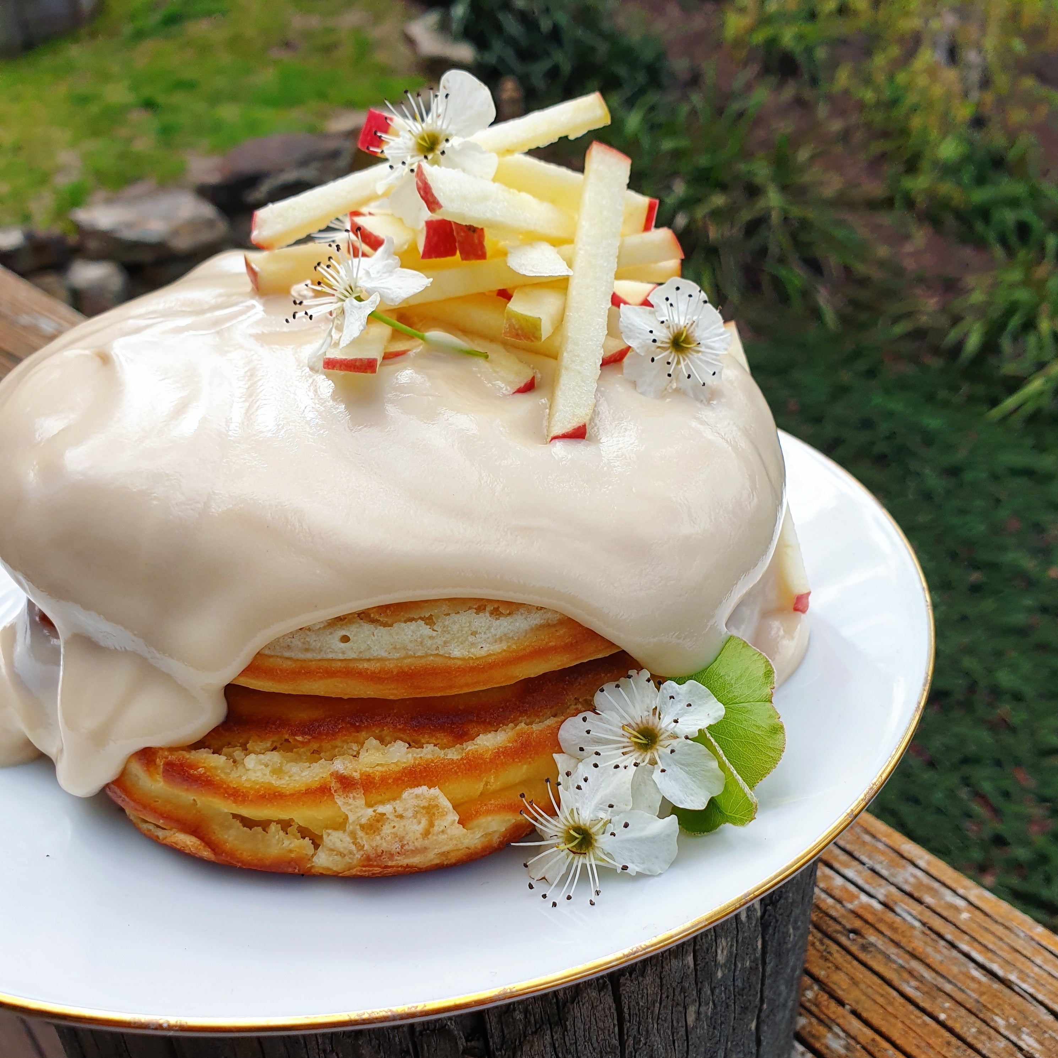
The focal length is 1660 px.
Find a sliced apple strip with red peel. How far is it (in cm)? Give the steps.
Position in the image: (589, 292)
Opposite edges: (566, 436), (611, 148)
Size in the image = sqrt((611 - 566)^2 + (436 - 148)^2) = 291 px
Actual size: about 5.6 cm
Depth = focal length * actual size / size in the image = 1660 * 5.6 / 291 = 31.9 cm
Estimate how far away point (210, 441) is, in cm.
29.9
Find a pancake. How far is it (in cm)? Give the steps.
Position in the image: (361, 776)
Opposite edges: (128, 814), (631, 666)
Size in the image = sqrt((631 - 128)^2 + (814 - 666)^2) = 524 px
Actual size: about 9.8 cm
Depth = focal length * actual size / size in the image = 1660 * 9.8 / 524 = 31.0 cm
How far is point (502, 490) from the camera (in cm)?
29.7
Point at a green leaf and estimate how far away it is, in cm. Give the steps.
Position in the image: (737, 733)
Opposite edges: (727, 822), (746, 642)
Size in the image = sqrt((746 - 727)^2 + (822 - 642)^2) = 181 px
Actual size: about 3.4 cm
Depth = focal length * actual size / size in the image = 1660 * 3.4 / 181 = 31.2 cm
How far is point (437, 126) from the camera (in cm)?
32.8
